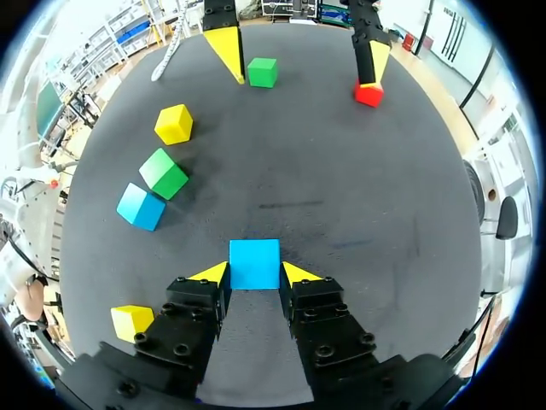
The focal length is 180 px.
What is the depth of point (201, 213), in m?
0.149
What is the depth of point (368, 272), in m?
0.120
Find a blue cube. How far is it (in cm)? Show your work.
Position in the image: (254, 264)
Endpoints: (229, 264), (279, 264)
Size in pixels = 279 - 229 = 50 px
Actual size ≈ 2.9 cm
Depth = focal length * actual size / size in pixels = 180 * 2.9 / 50 = 10.4 cm
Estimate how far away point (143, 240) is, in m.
0.144
